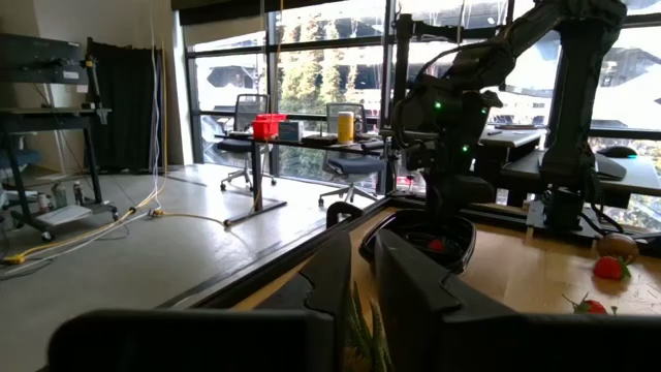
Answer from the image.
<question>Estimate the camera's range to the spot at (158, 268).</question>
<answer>approximately 2.05 m</answer>
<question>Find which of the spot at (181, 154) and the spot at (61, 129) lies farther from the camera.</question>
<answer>the spot at (181, 154)</answer>
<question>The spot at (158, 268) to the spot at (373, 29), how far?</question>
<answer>approximately 2.80 m</answer>
